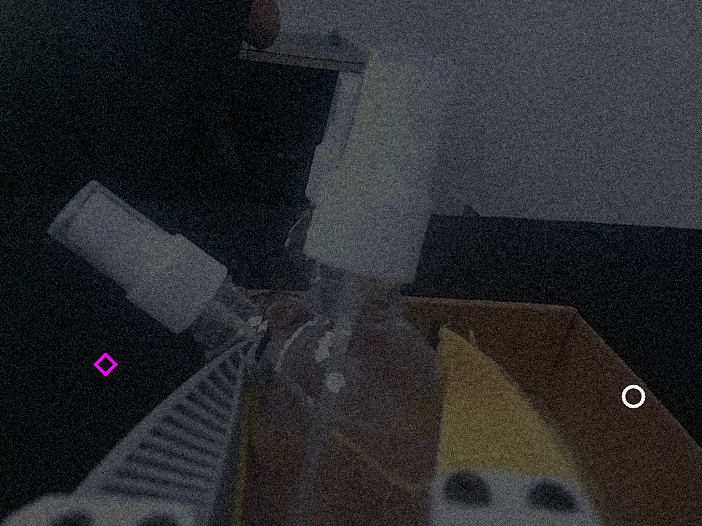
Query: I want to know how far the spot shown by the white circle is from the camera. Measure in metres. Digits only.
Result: 0.206
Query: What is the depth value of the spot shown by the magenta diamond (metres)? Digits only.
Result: 0.242
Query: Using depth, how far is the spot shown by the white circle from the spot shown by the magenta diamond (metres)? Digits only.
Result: 0.237
